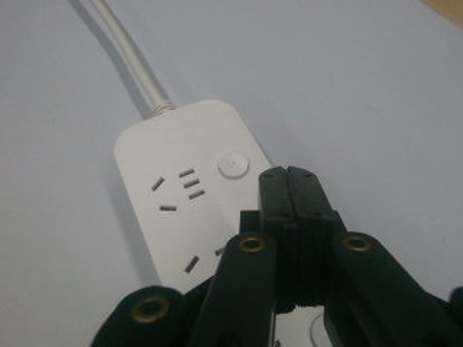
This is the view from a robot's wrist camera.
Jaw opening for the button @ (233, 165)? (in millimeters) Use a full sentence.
A gripper closing on the button @ (233, 165) needs an opening of about 14 millimeters.
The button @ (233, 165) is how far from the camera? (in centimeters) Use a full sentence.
The estimated depth of the button @ (233, 165) from the camera is 15.4 centimeters.
